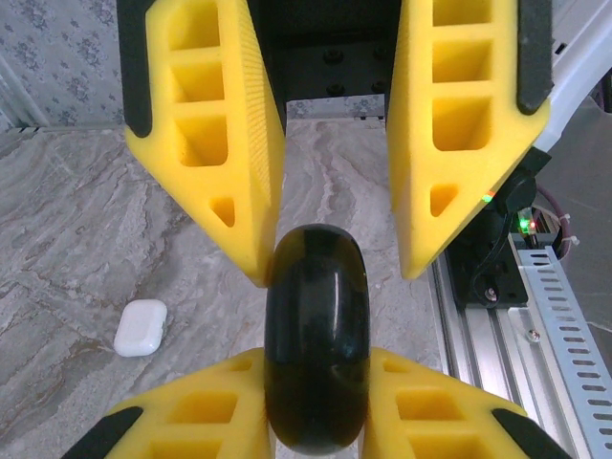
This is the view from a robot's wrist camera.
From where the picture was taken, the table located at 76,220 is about 0.504 m away.
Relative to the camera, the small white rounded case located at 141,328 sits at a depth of 0.367 m.
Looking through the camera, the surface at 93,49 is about 0.631 m away.
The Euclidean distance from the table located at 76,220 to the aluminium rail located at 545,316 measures 0.573 m.
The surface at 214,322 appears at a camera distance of 0.388 m.
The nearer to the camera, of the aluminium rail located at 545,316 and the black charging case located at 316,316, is the black charging case.
